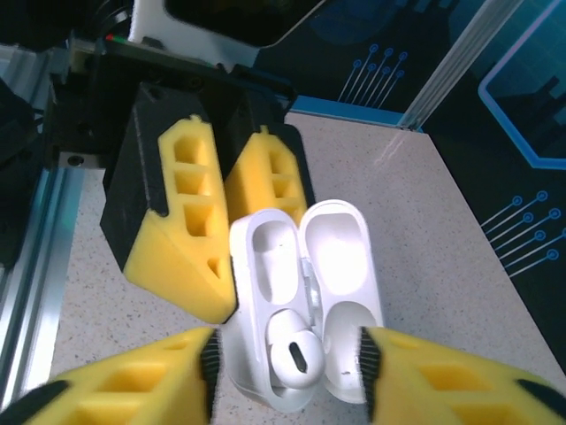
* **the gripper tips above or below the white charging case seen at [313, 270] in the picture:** below
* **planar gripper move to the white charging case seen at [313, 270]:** right by 0.8 cm; up by 0.9 cm
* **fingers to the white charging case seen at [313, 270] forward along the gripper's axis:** 2.2 cm
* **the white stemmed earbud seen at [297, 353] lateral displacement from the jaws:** right by 0.2 cm
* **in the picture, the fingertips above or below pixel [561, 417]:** above
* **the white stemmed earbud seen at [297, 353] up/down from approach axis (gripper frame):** down by 0.4 cm
